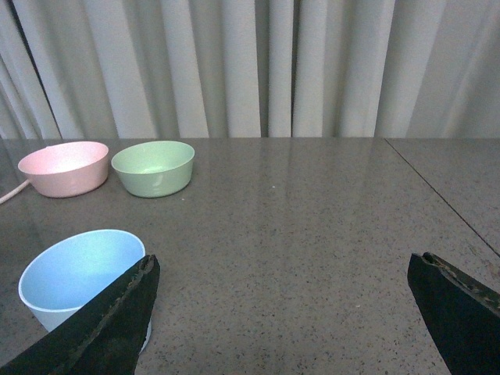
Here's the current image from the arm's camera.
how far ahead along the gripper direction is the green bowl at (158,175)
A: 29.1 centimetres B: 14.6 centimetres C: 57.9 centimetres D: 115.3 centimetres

A

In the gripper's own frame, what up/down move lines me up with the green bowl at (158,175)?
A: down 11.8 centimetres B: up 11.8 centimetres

A

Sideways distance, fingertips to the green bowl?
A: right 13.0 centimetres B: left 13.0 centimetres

B

